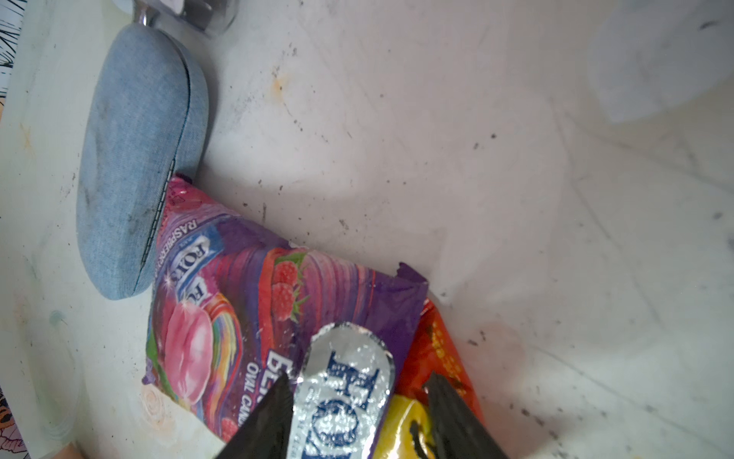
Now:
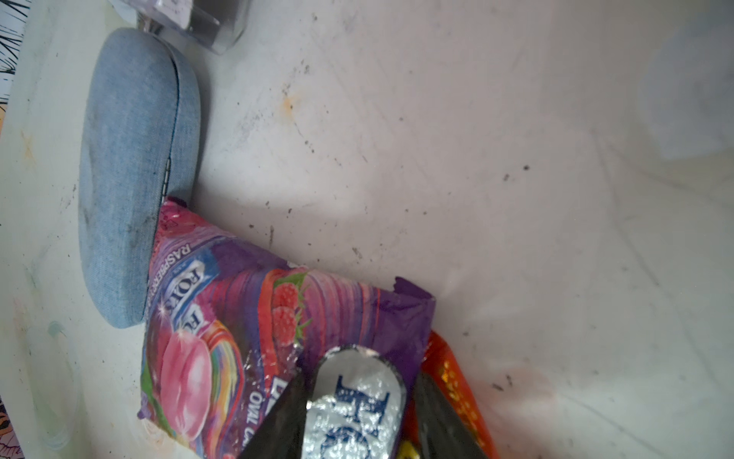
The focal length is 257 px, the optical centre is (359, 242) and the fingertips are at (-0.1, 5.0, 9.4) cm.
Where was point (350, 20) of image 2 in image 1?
[333, 4]
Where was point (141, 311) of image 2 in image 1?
[132, 287]
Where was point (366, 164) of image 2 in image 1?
[350, 139]
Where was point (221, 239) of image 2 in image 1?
[226, 217]
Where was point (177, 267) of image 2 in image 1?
[183, 241]
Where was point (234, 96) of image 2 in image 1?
[227, 80]
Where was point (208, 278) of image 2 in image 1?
[213, 253]
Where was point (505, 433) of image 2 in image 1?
[481, 385]
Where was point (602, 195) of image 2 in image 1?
[560, 158]
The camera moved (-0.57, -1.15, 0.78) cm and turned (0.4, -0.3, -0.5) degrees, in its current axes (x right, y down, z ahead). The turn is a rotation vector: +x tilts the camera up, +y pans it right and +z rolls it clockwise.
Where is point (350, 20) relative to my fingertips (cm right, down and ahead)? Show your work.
In image 1: (333, 4)
Lens distortion: small
With the camera's turn undone = (333, 4) rotated by (-0.4, 0.3, 0.5) degrees = (337, 7)
Parallax in x = 337 - 350 = -13 px
Pixels from centre = 337 - 359 = -22 px
Depth = (focal length * move right - pixels from centre * move ahead) / parallax = (257 * (-0.57) - (-22) * 0.78) / (-13) = (-146.49 - (-17.16)) / (-13) = -129.33 / (-13) = 9.9 cm
Right of the camera: about -0.4 cm
Down from the camera: about -8.0 cm
From the fingertips = (right, down, depth) - fingertips = (-0.4, -8.0, 9.9) - (-0.1, 5.0, 9.4) = (-0.3, -13.0, 0.5) cm
Between the fingers? no
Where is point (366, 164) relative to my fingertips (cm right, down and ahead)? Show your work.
In image 1: (350, 139)
Lens distortion: small, but non-square pixels can throw off triangulation
Estimated depth: about 10.5 cm
Right of the camera: about 0.3 cm
Down from the camera: about -3.0 cm
From the fingertips = (right, down, depth) - fingertips = (0.3, -3.0, 10.5) - (-0.1, 5.0, 9.4) = (0.4, -8.0, 1.1) cm
Between the fingers? no
